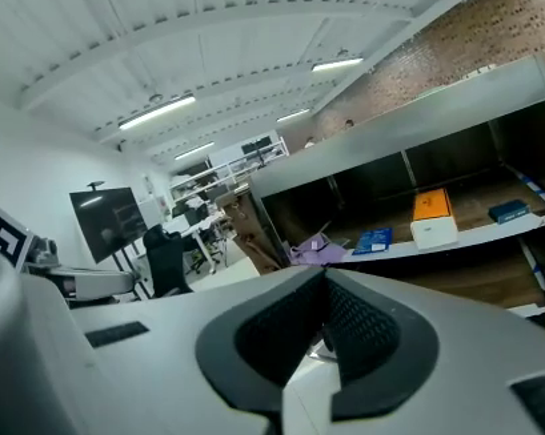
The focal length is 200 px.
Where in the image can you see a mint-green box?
I can't spot any mint-green box.
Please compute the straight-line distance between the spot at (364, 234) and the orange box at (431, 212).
~23.8 centimetres
